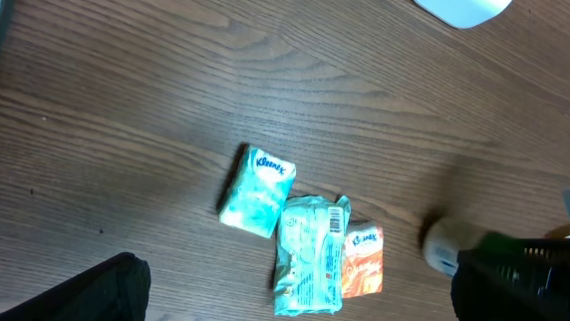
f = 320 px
Would you say the spot at column 478, row 94 is behind the spot at column 95, row 139, depth-wise, from the camera's view? yep
Would you say the spot at column 80, row 79 is behind the spot at column 396, row 153, depth-wise, from the camera's view? nope
Would you say the spot at column 521, row 209 is behind the spot at column 357, row 262, depth-wise, from the camera's view? yep
Camera-to-spot at column 256, row 248 range? Give it in cm. Don't use digits. thirty-three centimetres
Report the point-to-point distance between the spot at column 80, row 79 and the spot at column 521, row 209. Give it in cm. Don't use digits. fifty-five centimetres
